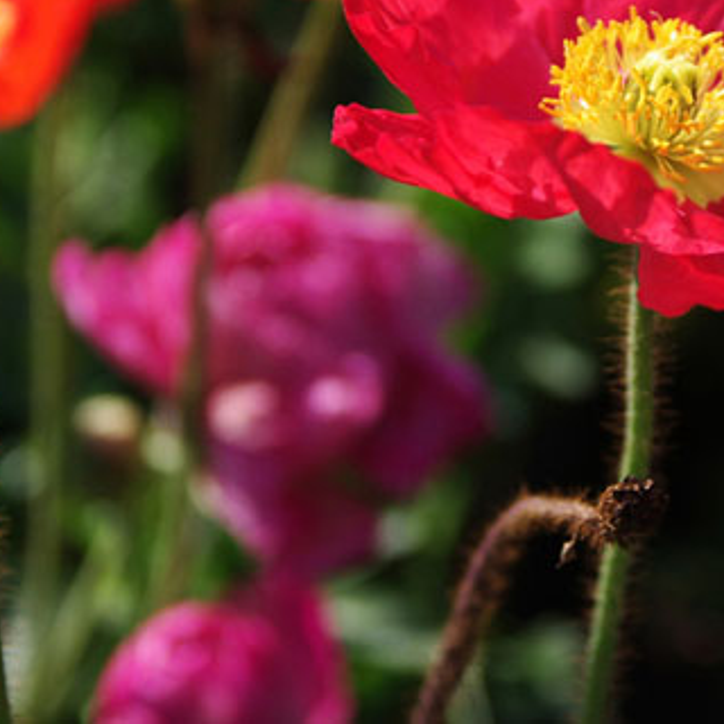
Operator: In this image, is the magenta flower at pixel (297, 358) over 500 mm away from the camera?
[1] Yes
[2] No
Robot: 2
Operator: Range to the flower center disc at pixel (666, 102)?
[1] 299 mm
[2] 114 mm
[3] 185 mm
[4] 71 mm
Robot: 1
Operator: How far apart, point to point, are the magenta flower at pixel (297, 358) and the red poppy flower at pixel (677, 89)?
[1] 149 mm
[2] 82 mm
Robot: 2
